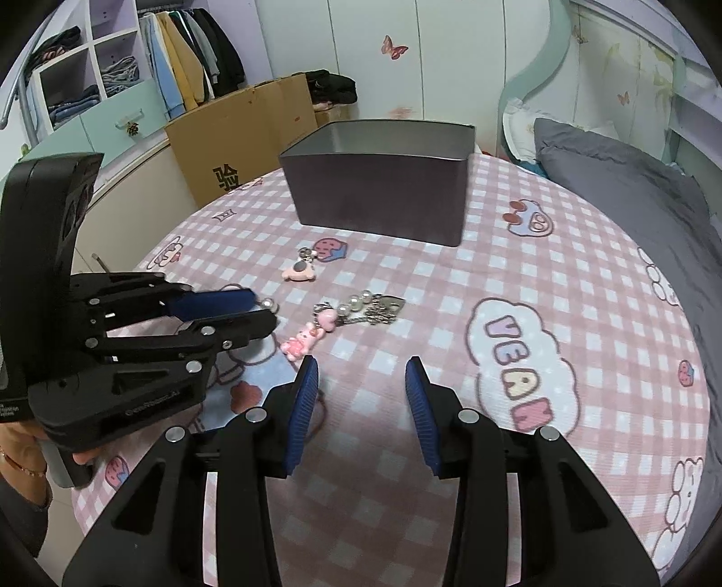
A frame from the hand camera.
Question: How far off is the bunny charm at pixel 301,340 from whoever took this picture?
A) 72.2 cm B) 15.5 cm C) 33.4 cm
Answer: B

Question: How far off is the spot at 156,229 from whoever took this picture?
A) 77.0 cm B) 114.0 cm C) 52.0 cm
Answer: A

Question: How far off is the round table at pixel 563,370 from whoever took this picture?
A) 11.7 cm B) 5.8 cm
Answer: A

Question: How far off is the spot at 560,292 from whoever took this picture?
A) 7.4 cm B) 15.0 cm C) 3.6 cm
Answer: B

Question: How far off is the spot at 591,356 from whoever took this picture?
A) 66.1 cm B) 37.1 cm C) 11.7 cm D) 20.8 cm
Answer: C

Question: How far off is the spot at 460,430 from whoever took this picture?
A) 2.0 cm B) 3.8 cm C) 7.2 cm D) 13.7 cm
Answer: C

